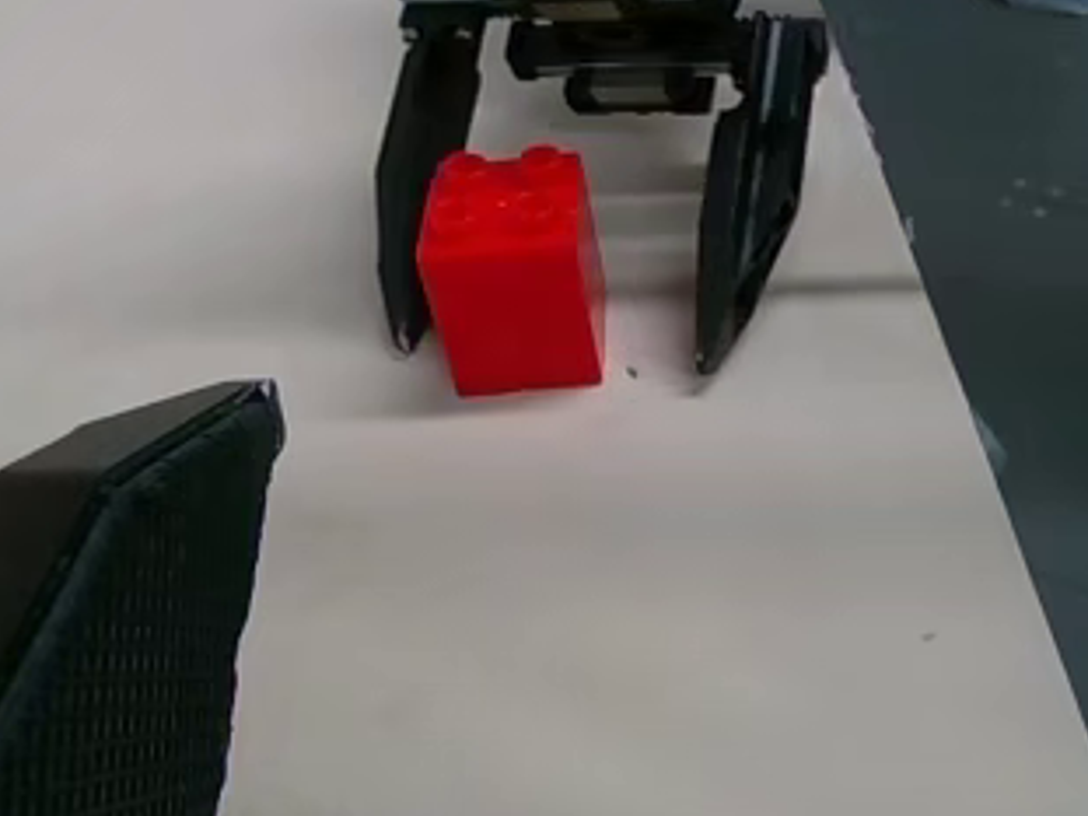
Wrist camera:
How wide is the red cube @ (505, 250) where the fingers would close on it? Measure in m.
0.034 meters

